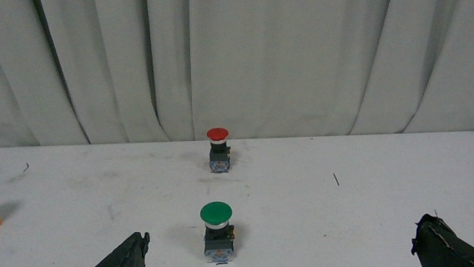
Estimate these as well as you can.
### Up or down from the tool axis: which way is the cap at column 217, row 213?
down

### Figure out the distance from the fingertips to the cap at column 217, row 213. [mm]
approx 296 mm

